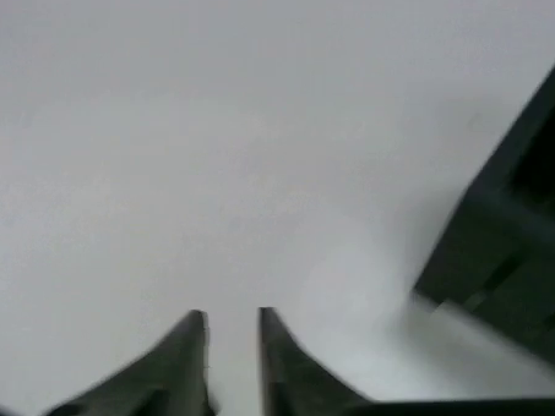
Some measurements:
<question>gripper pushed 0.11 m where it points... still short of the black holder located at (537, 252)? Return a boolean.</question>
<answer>false</answer>
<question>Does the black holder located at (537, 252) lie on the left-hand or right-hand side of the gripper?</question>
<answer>Right!</answer>
